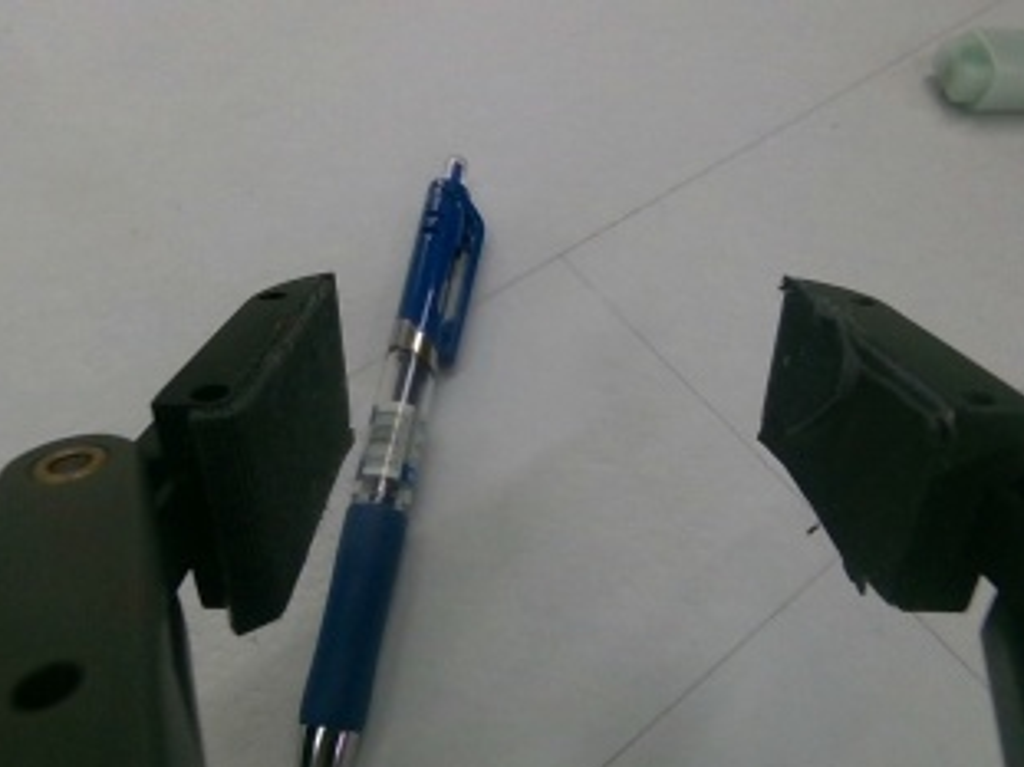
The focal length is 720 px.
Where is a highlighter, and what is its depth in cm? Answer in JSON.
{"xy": [1005, 70], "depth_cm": 19.5}
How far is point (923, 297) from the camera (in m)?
0.173
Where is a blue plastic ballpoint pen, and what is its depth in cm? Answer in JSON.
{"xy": [436, 301], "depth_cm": 16.0}
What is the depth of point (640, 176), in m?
0.191
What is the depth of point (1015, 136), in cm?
20.2
